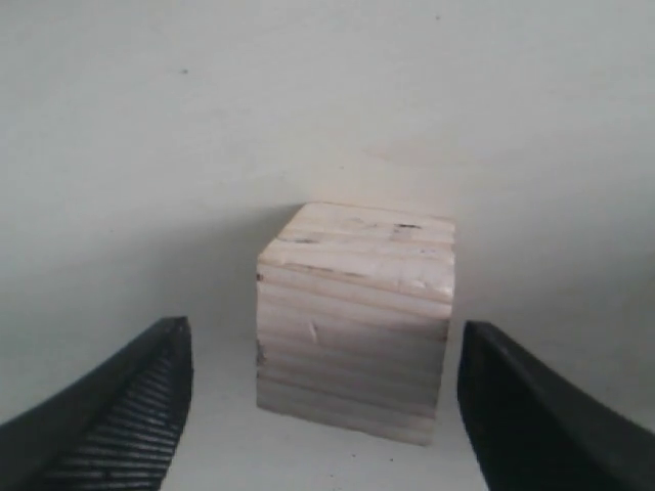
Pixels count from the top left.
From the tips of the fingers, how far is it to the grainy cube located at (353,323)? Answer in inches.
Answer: Something like 0.5 in.
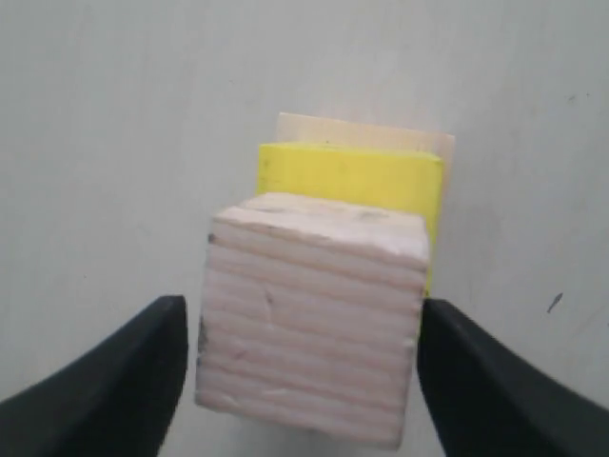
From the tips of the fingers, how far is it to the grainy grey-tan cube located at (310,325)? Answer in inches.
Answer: Something like 0.8 in.
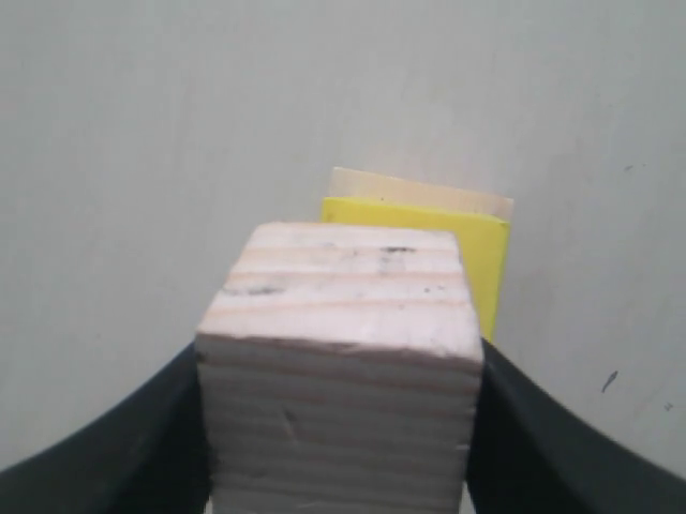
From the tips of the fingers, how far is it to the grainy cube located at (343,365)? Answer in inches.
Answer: Something like 1.5 in.
